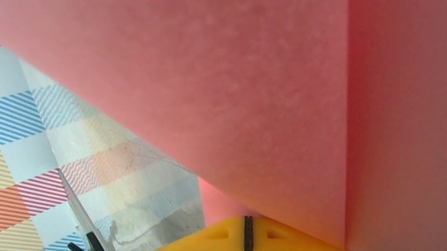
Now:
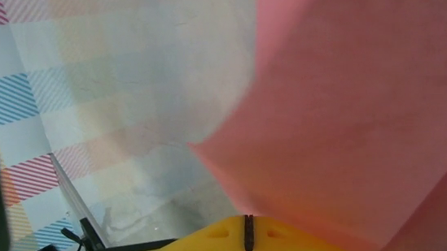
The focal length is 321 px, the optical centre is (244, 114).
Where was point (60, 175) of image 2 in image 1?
[68, 190]
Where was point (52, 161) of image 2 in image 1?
[60, 176]
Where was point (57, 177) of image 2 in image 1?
[66, 192]
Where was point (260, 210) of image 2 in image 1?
hidden
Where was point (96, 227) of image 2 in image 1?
[102, 241]
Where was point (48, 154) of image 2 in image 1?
[56, 170]
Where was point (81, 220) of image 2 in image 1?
[88, 234]
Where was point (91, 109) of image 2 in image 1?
[86, 124]
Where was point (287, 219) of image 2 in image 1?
hidden
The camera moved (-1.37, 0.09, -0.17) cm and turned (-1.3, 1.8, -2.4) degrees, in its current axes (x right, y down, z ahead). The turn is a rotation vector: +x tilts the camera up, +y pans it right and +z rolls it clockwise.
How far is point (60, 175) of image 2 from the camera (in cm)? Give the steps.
Match in image 1: (68, 190)
Lens distortion: small
With the camera's turn undone = (68, 190) rotated by (1.3, -1.8, 2.4) degrees = (53, 176)
Parallax in x = 53 - 60 = -7 px, too small to triangulate
Estimated depth ~ 60.9 cm
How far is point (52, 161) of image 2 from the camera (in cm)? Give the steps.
Match in image 1: (60, 176)
Lens distortion: small
With the camera's turn undone = (60, 176) rotated by (1.3, -1.8, 2.4) degrees = (45, 162)
Parallax in x = 45 - 52 = -7 px, too small to triangulate
Estimated depth ~ 64.8 cm
